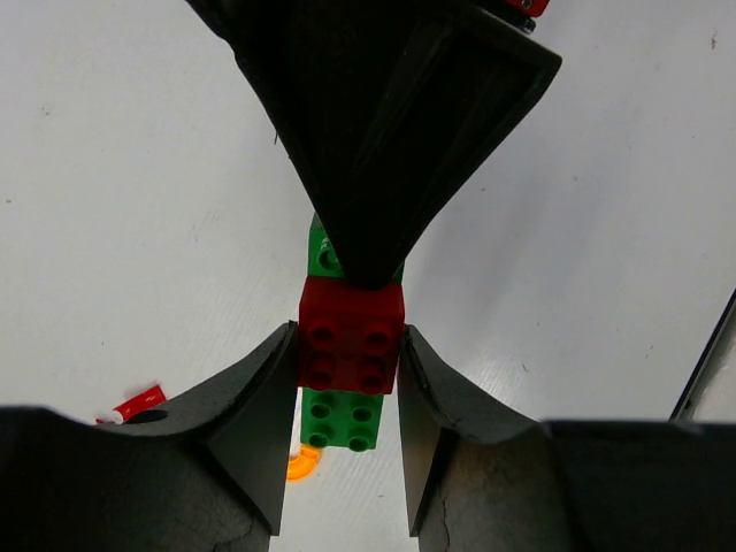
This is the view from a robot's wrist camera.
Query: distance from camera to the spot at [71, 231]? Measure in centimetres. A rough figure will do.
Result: 37 centimetres.
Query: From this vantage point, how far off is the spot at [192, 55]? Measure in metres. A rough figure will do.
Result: 0.36 metres.
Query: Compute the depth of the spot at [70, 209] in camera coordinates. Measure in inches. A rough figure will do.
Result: 15 inches.
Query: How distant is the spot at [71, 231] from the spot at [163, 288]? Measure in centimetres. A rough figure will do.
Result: 9 centimetres.
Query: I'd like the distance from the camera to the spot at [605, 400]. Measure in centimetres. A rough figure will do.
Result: 33 centimetres.
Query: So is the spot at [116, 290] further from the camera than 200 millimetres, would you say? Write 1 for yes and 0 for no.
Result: 1
